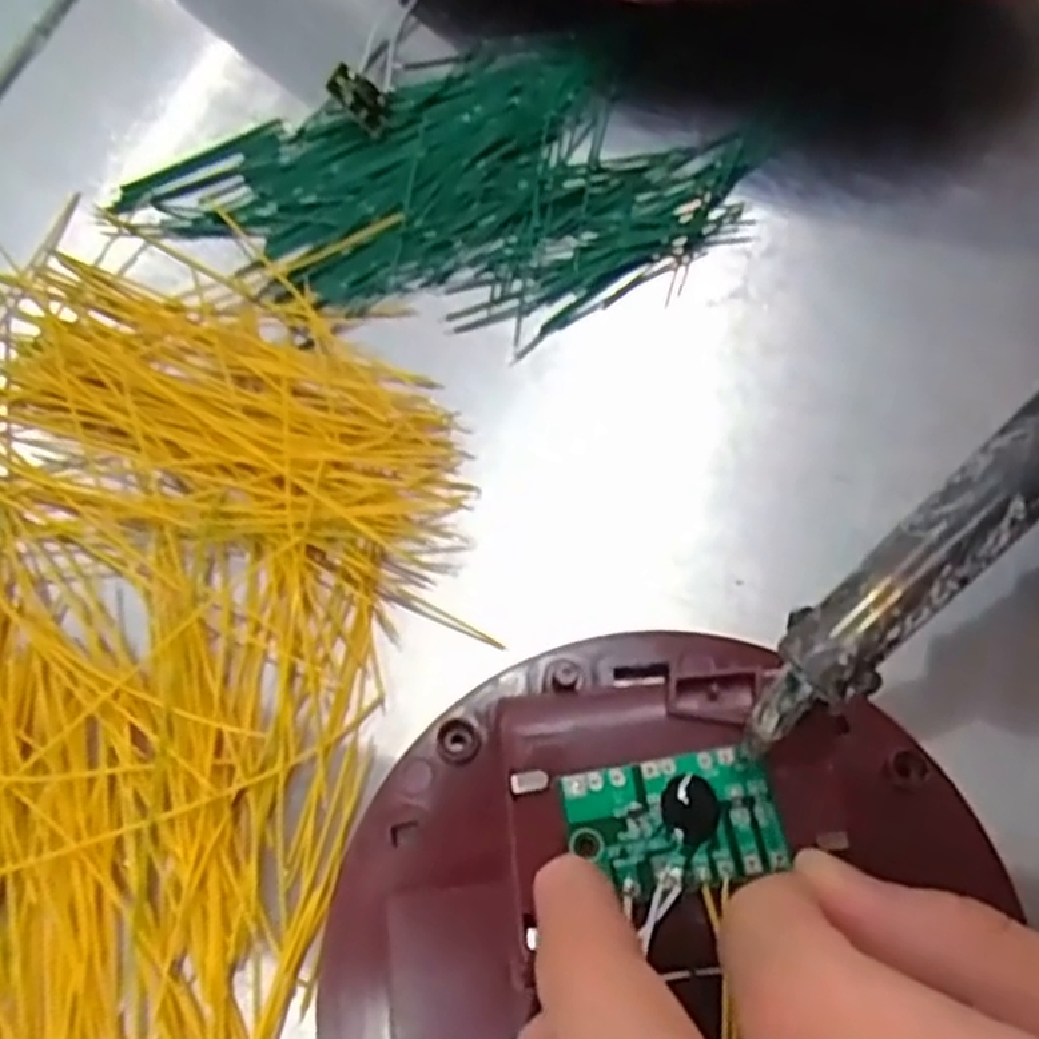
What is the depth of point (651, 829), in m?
0.163
